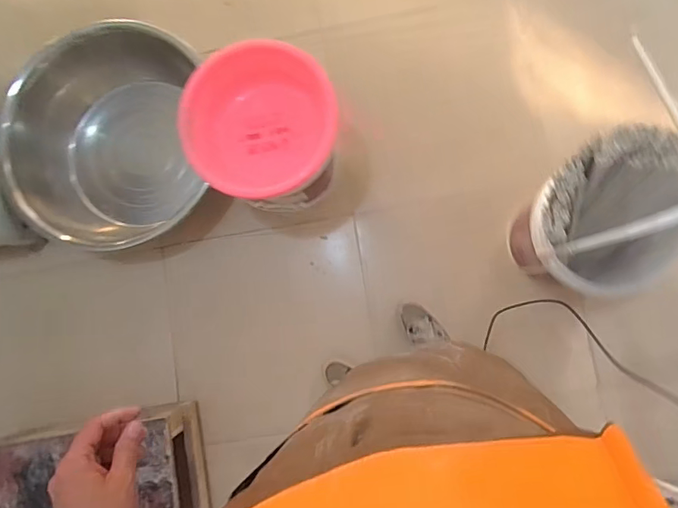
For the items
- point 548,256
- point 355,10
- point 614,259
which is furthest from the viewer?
point 355,10

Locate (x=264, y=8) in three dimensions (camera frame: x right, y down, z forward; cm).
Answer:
(-24.7, -81.6, 146.6)

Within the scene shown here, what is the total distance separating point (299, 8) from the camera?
4.747 ft

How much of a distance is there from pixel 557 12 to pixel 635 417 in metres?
1.18

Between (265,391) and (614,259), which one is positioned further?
(265,391)

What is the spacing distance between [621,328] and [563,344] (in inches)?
6.52

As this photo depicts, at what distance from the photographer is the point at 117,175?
4.693 ft

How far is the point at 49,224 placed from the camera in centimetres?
128.2

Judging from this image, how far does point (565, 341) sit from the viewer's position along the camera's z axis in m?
1.27

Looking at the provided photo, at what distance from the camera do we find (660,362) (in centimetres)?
109.7

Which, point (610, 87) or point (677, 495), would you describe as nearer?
point (677, 495)

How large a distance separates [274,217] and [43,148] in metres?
0.72

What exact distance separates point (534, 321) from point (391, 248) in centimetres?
47.1

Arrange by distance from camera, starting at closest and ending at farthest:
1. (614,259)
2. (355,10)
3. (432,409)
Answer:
(432,409) < (614,259) < (355,10)

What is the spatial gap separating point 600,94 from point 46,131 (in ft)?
5.34

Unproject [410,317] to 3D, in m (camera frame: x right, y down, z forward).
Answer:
(0.198, 0.177, 1.240)

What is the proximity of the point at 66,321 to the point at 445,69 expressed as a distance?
4.961 feet

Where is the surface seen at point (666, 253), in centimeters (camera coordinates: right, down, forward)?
(77.8, -0.1, 104.0)

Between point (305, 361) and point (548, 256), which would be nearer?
point (548, 256)

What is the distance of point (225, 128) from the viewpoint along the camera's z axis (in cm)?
103.8

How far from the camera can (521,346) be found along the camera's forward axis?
1.29m

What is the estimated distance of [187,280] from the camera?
1.41 meters

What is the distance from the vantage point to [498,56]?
134.5 cm
